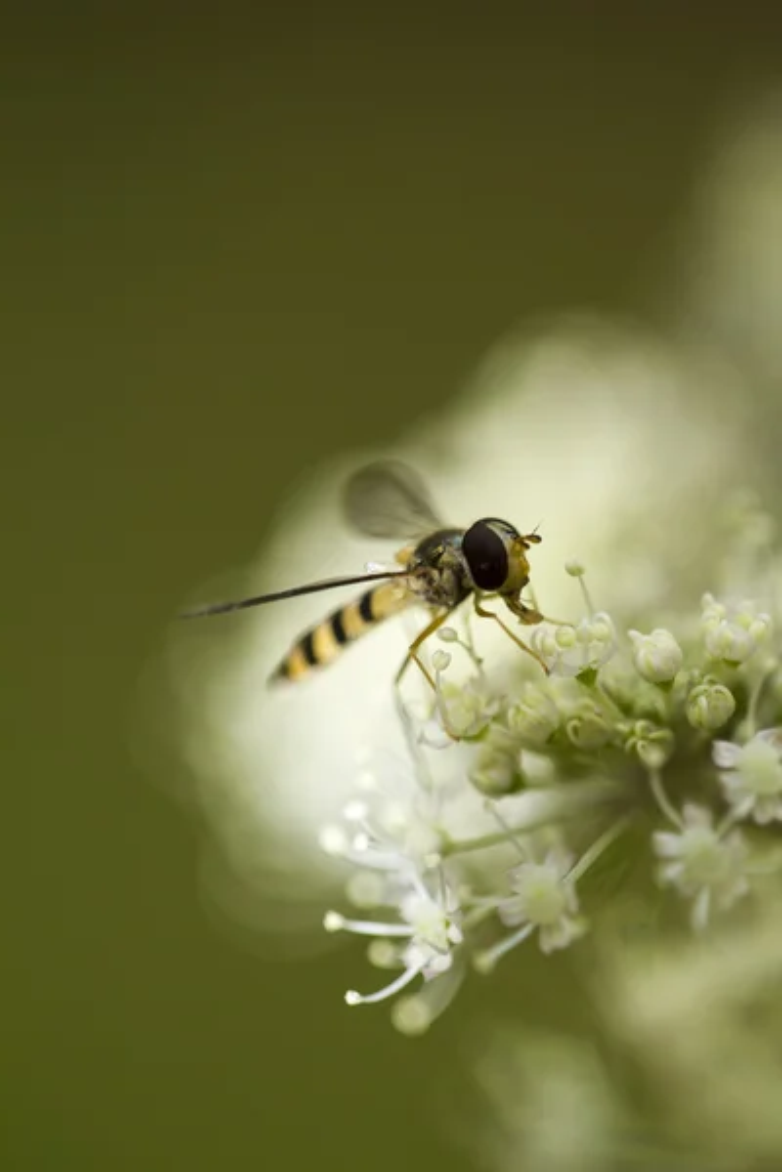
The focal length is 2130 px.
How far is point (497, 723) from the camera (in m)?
0.060
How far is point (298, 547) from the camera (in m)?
0.087
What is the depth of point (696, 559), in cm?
7.1
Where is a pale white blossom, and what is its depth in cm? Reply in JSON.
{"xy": [409, 932], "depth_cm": 6.0}
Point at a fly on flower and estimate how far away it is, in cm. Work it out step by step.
Pixel: (417, 575)
Opposite edges: (186, 614), (538, 536)
Size in the image = √((538 − 186)² + (614 − 536)²) = 361 px
Actual size ≈ 1.1 cm
Depth = focal length × actual size / size in the image = 2130 × 1.1 / 361 = 6.5 cm
